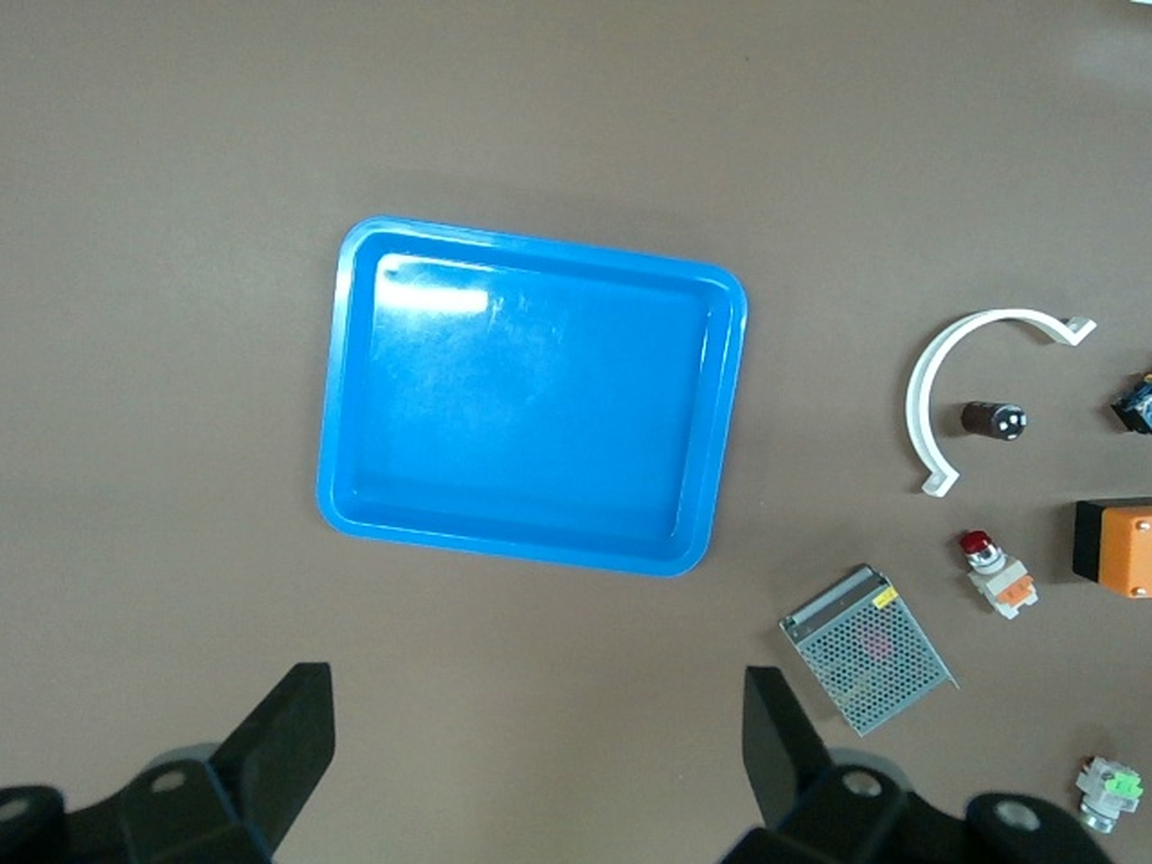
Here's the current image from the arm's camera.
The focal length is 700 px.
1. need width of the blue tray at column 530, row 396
About 13.0 in.
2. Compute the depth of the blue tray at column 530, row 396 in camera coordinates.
About 23.7 in.
